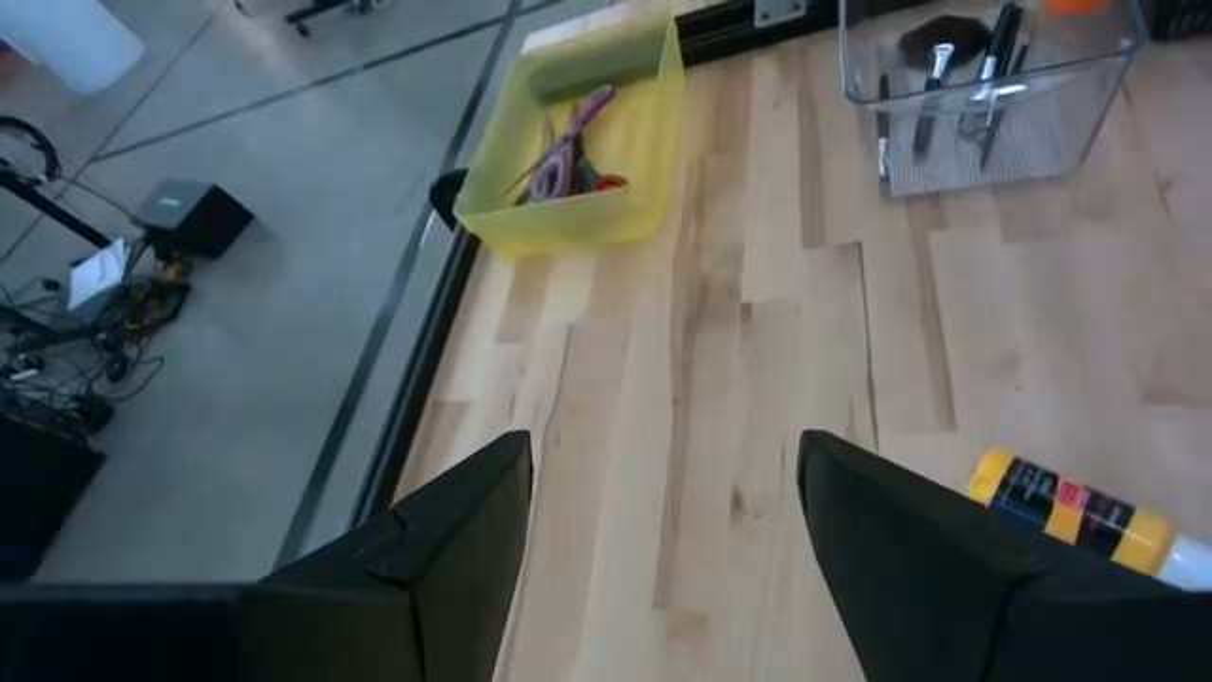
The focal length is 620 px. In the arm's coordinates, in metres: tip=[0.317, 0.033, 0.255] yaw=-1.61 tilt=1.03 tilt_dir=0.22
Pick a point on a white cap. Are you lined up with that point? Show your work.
White cap: pixel (1184, 571)
Where the gripper would land, going straight down: (836, 672)
Gap right in the picture ≈ 0.153 m
Gap up in the picture ≈ 0.027 m
Picture right, in the arm's axes = (cos(yaw), sin(yaw)) = (cos(-1.61), sin(-1.61)) = (-0.039, -0.999)
Picture up, in the arm's axes = (-sin(yaw), cos(yaw)) = (0.999, -0.039)
Move = gap right · picture right + gap up · picture up = 0.153 · (-0.039, -0.999) + 0.027 · (0.999, -0.039) = (0.021, -0.154) m
Target = tip + move = (0.317, 0.033) + (0.021, -0.154) = (0.338, -0.121) m
Distance to move = √(0.021² + (-0.154)²) = 0.155 m
Lined up (within 0.02 m)? 0.155 ≥ 0.02, so no
